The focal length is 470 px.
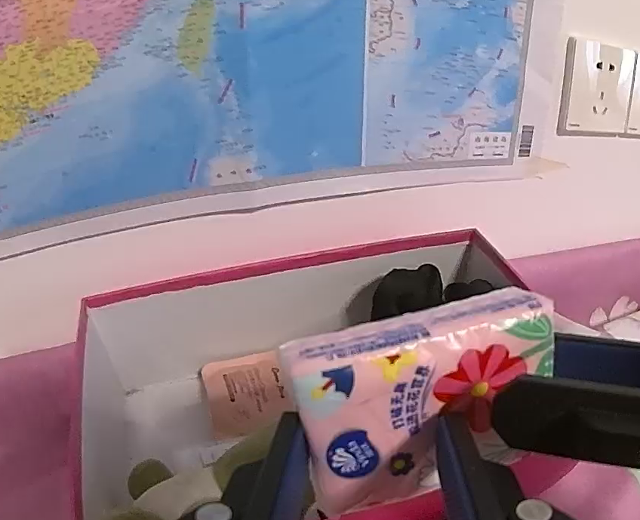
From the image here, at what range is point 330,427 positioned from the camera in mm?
106

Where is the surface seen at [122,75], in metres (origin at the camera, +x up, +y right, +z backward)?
(0.110, -0.118, -0.243)

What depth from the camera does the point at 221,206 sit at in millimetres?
304

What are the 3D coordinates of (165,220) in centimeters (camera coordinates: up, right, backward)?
(2.8, -10.3, -29.8)

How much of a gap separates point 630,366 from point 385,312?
0.638 feet

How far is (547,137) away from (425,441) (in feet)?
1.06

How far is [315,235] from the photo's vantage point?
33.9 cm

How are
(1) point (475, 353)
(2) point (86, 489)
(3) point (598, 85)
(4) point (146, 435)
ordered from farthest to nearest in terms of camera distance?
1. (3) point (598, 85)
2. (4) point (146, 435)
3. (2) point (86, 489)
4. (1) point (475, 353)

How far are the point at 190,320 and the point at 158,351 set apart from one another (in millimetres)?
36

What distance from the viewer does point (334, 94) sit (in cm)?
28.8

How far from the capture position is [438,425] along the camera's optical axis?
0.11 metres

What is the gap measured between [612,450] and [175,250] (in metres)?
0.29

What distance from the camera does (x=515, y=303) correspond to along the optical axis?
0.373 ft

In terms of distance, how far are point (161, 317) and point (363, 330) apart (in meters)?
0.21

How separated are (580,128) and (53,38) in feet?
1.30

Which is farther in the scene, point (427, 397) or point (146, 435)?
point (146, 435)

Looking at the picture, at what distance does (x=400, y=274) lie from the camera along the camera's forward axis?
30.3cm

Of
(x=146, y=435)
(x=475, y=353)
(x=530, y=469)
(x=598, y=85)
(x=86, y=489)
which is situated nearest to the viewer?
(x=475, y=353)

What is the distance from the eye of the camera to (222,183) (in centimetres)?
29.6

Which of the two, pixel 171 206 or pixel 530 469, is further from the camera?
pixel 171 206

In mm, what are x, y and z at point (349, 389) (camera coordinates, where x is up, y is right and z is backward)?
(-30, 7, -105)

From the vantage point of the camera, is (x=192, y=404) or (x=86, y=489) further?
(x=192, y=404)

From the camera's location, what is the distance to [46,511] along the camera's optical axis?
0.24m
